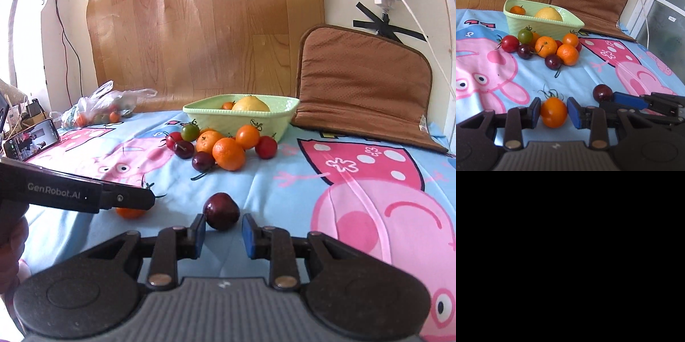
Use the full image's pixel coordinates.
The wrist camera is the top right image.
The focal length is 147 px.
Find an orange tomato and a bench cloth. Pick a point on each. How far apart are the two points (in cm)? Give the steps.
Orange tomato: pixel (553, 115), depth ≈ 13.4 cm
Bench cloth: pixel (572, 77), depth ≈ 22.7 cm
Difference in the image plane ≈ 4.0 cm
Depth difference = 22.7 - 13.4 = 9.3 cm
Straight-line distance = sqrt(difference in the image plane^2 + depth difference^2) = sqrt(4.0^2 + 9.3^2) = 10.1 cm
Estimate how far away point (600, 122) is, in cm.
7.8
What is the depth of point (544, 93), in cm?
18.3
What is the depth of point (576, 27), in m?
0.281
